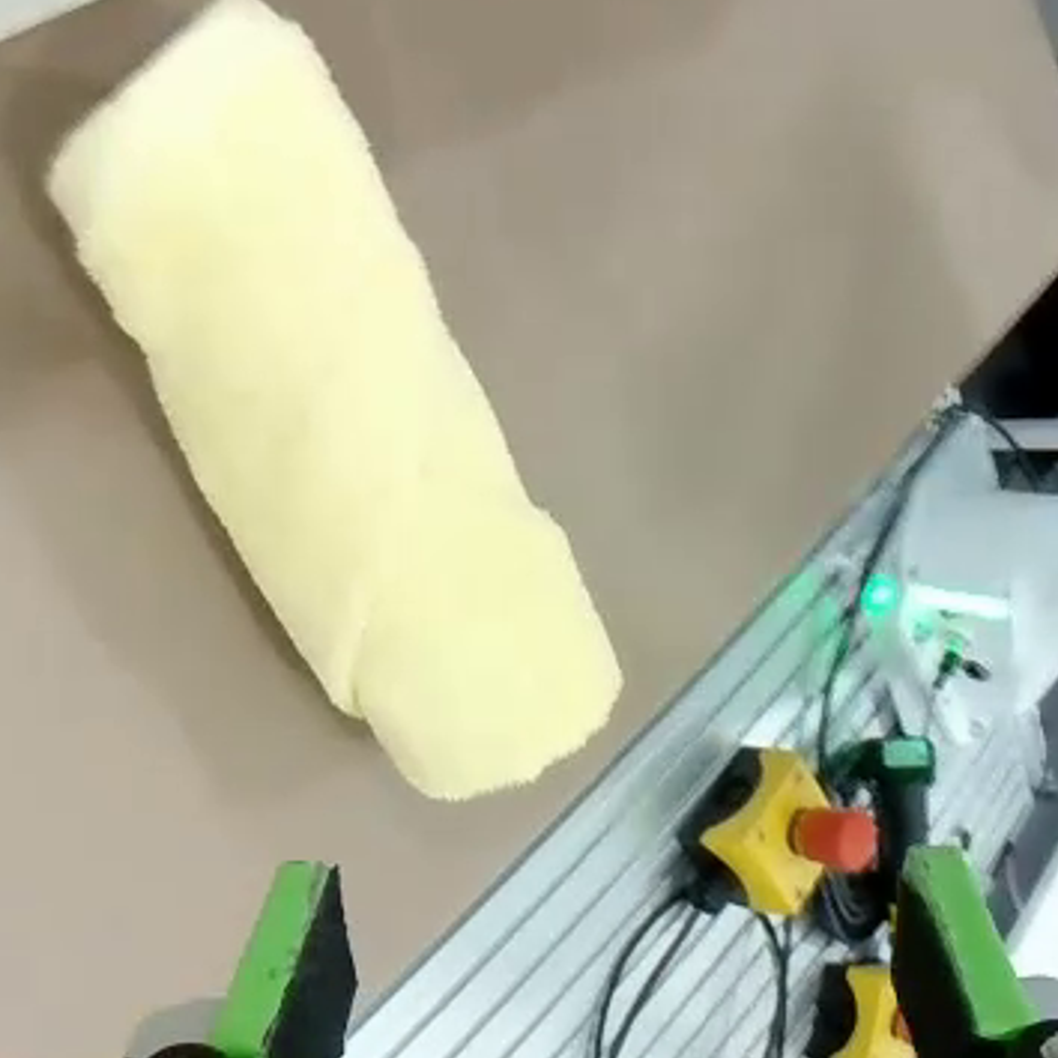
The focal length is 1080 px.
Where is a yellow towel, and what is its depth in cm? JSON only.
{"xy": [222, 198], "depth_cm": 22.5}
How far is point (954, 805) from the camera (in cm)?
91.4
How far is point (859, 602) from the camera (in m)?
0.78
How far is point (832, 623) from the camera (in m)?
0.77
